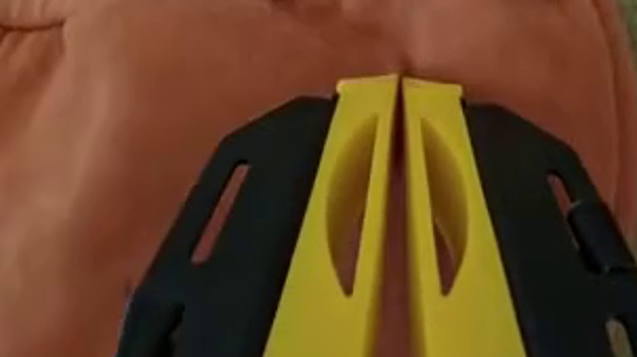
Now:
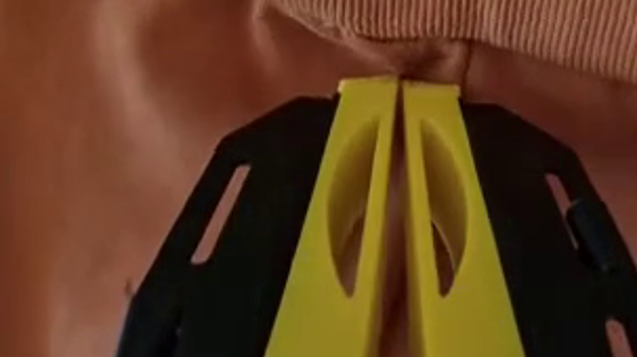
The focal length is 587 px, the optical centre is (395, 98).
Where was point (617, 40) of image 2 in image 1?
[55, 14]
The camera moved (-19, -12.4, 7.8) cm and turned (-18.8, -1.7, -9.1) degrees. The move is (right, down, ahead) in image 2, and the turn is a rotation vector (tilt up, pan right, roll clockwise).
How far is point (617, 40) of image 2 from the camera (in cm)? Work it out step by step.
In image 1: (55, 14)
Lens distortion: too large to triangulate
Depth ~ 14.0 cm
